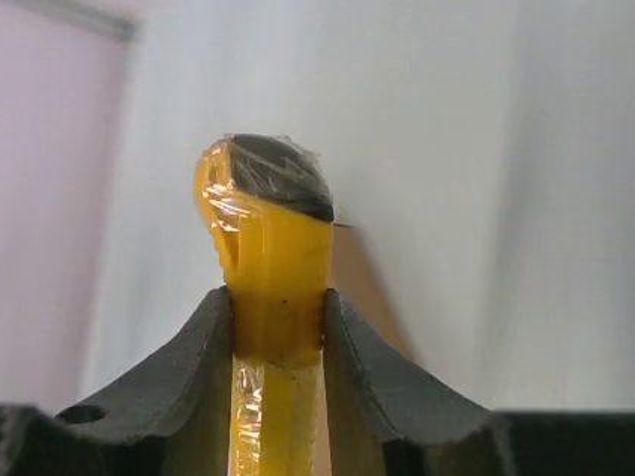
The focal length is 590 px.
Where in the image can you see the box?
(362, 296)

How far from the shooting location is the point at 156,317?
0.687m

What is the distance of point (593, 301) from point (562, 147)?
3.63 inches

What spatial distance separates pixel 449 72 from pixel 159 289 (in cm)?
42.8

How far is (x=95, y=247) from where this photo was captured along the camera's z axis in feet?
2.863

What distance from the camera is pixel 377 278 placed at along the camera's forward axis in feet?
1.462

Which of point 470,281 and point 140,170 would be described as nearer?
point 470,281

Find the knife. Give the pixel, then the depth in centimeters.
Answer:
(275, 257), 13.6 centimeters

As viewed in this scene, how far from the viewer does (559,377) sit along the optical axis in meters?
0.336

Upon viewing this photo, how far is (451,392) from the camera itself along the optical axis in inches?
3.28

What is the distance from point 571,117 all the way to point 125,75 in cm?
72.8

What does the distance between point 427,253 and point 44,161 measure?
2.064ft

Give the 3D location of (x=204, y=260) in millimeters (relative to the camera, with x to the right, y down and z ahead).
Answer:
(-122, 24, 629)

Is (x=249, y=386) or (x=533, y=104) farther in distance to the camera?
(x=533, y=104)

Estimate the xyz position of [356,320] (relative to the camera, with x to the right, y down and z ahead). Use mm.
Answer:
(8, 16, 117)

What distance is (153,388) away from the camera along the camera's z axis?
0.083m

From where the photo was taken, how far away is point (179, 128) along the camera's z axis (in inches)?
28.16

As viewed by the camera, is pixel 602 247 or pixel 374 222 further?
pixel 374 222

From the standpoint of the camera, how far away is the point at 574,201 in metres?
0.345
